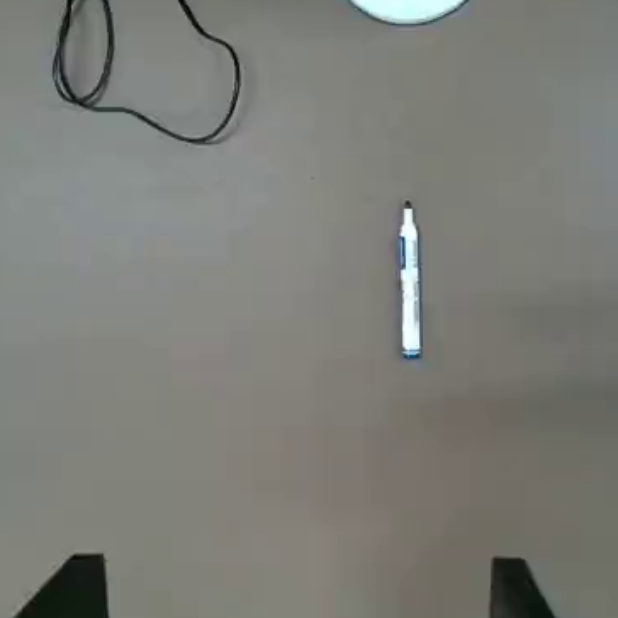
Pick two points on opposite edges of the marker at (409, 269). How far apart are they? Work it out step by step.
Actual size ~ 13.6 cm
Edges: (408, 201), (411, 357)
Size in pixels = sqrt((411 - 408)**2 + (357 - 201)**2) = 156 px
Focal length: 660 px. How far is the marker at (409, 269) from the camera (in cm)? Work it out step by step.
Depth = focal length * actual size / size in pixels = 660 * 13.6 / 156 = 57.5 cm
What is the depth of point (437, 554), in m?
0.619
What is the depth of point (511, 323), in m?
0.582
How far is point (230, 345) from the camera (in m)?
0.599
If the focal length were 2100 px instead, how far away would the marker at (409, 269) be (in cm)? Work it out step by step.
Depth = focal length * actual size / size in pixels = 2100 * 13.6 / 156 = 183.1 cm
